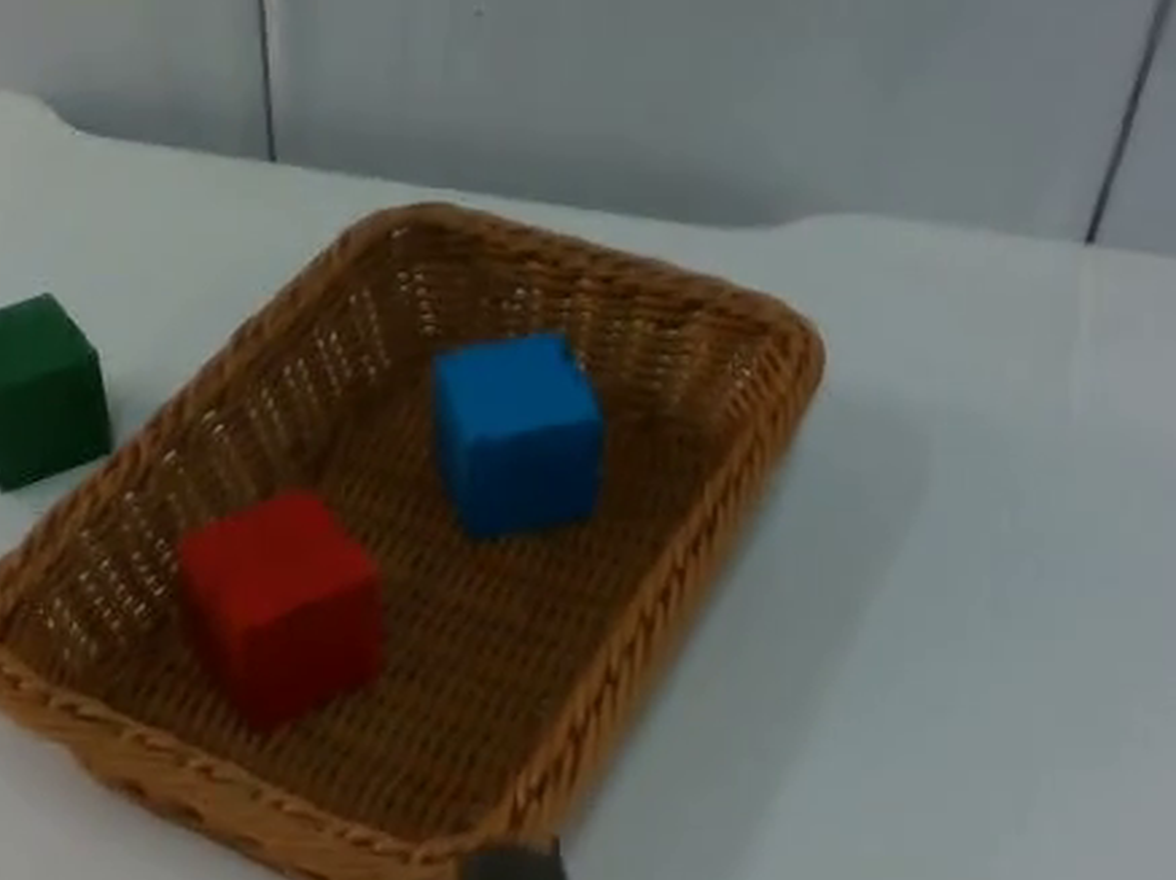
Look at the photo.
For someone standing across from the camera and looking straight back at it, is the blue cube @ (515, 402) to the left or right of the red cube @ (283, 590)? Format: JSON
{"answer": "left"}
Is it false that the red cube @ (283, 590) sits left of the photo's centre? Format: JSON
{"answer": "no"}
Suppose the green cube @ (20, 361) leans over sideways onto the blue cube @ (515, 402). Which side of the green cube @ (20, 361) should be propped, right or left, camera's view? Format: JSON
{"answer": "right"}
